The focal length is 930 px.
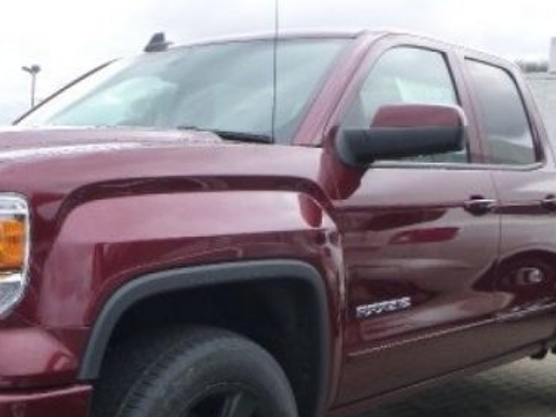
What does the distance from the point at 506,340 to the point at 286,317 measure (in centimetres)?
175

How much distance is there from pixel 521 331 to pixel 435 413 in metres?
1.21

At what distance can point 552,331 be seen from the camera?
502cm

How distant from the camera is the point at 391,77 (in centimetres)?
388

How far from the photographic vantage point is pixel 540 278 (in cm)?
475

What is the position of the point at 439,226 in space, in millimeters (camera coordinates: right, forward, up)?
(639, 3820, -78)

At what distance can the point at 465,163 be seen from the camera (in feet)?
13.7

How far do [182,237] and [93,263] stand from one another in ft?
1.09

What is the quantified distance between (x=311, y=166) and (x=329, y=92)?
16.2 inches

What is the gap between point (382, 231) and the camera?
3.47m

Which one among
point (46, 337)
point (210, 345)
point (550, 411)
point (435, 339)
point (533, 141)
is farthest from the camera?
point (550, 411)

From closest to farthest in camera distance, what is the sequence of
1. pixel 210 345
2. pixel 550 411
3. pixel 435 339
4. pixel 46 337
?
pixel 46 337 < pixel 210 345 < pixel 435 339 < pixel 550 411

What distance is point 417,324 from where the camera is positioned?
147 inches

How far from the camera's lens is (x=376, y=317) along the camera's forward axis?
3.48 m

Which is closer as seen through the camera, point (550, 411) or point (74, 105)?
point (74, 105)

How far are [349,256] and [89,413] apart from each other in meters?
1.23

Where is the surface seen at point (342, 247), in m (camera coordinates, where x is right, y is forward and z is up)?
(0.22, 3.26, -0.14)

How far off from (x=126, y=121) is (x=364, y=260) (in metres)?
1.13

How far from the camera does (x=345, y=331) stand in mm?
3303

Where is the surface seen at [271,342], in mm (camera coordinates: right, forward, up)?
(-23, 3245, -467)

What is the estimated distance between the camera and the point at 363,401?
360 cm

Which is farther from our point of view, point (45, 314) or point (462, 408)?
point (462, 408)
